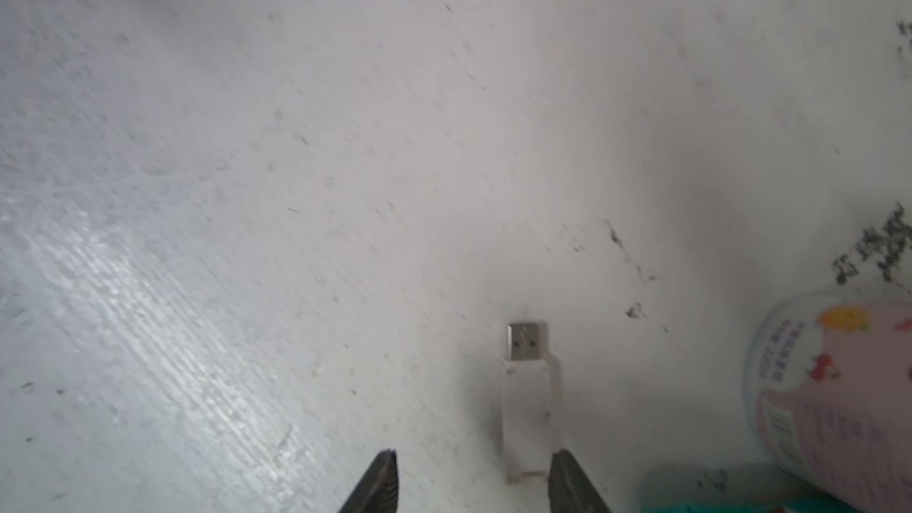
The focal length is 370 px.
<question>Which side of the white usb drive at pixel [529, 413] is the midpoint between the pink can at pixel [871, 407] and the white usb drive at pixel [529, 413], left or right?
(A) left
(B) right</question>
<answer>B</answer>
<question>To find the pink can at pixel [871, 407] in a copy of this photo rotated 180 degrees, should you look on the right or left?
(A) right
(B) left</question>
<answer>B</answer>
